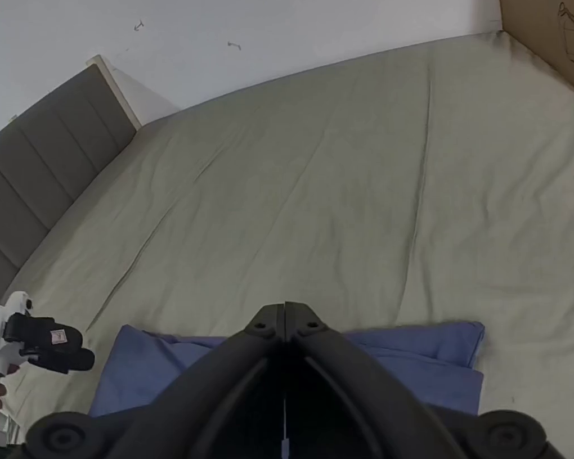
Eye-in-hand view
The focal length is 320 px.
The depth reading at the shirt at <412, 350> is 297 millimeters.
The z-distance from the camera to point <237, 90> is 1090 millimeters.
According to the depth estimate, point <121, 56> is 1057 millimeters from the camera.
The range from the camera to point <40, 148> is 828 millimeters.
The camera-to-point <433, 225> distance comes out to 394 millimeters.
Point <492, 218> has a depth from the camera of 362 millimeters.
